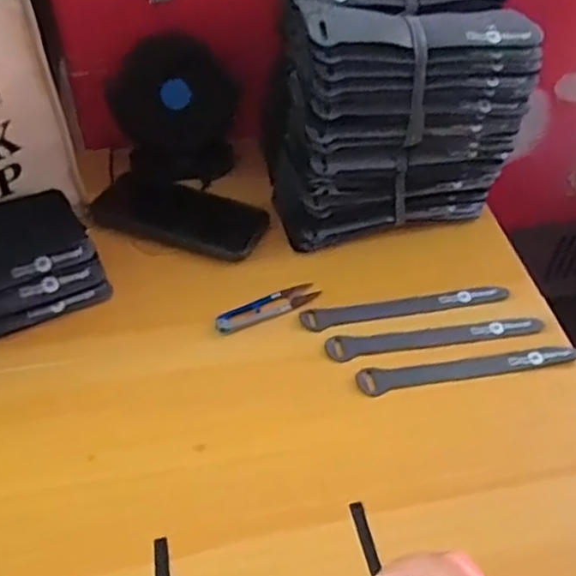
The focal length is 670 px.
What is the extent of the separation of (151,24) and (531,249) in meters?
0.80

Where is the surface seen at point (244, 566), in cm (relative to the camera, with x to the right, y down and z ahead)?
(-3.0, 19.1, 45.3)

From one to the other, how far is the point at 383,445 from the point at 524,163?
0.59 metres

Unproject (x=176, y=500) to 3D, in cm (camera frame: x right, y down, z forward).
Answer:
(-8.0, 15.2, 48.0)

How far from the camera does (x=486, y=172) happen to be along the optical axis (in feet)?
2.20

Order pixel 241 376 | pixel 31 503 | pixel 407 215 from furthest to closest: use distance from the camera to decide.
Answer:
pixel 407 215
pixel 241 376
pixel 31 503

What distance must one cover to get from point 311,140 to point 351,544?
336mm

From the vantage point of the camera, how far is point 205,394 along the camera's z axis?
0.54m

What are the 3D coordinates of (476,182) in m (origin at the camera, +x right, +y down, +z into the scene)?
(0.187, -0.105, 0.671)

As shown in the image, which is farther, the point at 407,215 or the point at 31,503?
the point at 407,215

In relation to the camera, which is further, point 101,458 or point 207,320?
point 207,320

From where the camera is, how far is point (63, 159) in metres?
0.63

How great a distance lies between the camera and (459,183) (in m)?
0.67

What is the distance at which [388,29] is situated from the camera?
564 millimetres

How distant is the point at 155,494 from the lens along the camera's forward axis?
1.584 feet

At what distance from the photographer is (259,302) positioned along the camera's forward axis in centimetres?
60.7

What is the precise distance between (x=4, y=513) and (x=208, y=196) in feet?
1.18

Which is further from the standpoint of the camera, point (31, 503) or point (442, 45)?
point (442, 45)

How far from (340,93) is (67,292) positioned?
11.24 inches

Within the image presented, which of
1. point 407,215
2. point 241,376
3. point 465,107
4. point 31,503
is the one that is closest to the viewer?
point 31,503

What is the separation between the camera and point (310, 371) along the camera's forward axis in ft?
1.81

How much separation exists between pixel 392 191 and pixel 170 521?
14.25 inches

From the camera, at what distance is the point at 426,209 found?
2.201 feet
